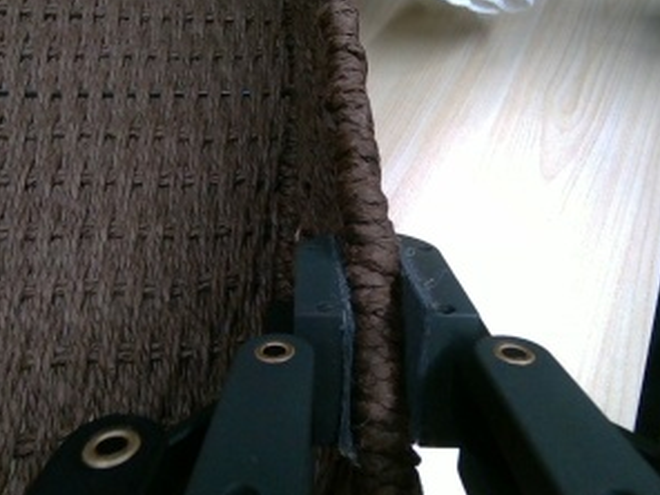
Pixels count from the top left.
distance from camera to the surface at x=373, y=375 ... 9 centimetres
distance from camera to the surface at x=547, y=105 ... 28 centimetres
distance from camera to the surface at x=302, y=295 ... 9 centimetres
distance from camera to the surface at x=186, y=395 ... 18 centimetres
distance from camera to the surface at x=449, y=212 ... 24 centimetres
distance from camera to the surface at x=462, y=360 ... 7 centimetres
